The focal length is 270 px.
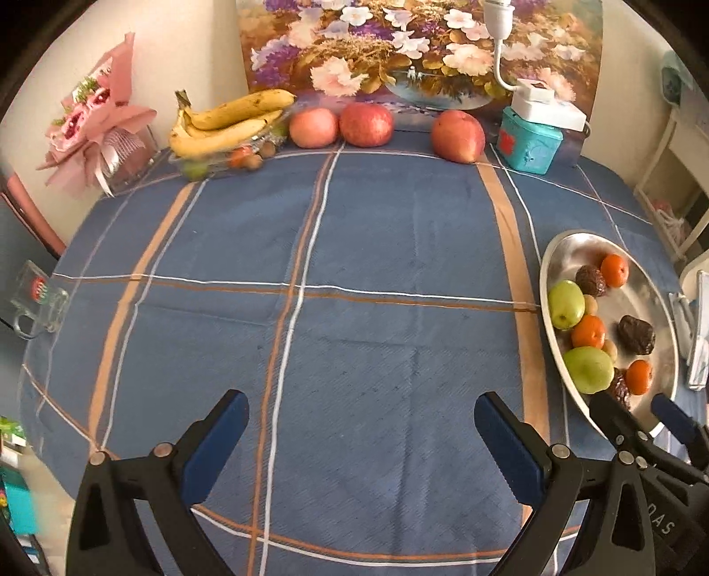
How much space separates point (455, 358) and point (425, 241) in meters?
0.12

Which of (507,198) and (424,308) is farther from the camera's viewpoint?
(507,198)

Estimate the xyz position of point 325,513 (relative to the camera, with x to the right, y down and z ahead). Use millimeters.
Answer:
(-24, 143, 153)

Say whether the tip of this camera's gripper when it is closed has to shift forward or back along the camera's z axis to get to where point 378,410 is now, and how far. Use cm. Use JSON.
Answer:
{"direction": "forward", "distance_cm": 5.7}

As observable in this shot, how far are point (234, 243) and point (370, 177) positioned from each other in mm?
176

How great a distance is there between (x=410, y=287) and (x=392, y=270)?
0.02 metres

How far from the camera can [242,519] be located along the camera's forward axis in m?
0.15

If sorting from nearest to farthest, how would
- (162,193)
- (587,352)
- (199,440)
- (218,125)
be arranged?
(199,440) < (587,352) < (218,125) < (162,193)

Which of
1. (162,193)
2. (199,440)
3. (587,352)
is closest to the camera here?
(199,440)

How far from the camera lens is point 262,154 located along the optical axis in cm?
33.3

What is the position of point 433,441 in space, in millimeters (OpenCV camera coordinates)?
(54, 94, 175)

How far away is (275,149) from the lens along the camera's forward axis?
34.0 cm

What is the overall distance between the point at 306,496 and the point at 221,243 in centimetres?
26.3

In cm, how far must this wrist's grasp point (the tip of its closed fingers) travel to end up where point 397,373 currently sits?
7.7

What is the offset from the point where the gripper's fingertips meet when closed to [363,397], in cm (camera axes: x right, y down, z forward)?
(0.3, 2.8, 6.3)

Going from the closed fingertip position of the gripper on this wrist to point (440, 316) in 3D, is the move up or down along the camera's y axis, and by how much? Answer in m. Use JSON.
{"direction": "up", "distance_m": 0.031}

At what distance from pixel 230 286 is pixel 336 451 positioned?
0.585 ft

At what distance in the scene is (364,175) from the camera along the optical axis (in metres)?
0.30

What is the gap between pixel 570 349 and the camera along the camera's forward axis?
194 millimetres

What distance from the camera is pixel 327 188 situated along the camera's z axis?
0.30 metres

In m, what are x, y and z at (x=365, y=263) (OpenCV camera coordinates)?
(0.006, -0.044, 0.246)

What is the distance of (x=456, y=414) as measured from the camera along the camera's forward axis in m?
0.18

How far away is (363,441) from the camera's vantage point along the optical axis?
178 millimetres

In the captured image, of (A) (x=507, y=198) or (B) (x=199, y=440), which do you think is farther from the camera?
(A) (x=507, y=198)

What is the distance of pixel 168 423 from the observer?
18.3cm

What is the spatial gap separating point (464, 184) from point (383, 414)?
0.28 m
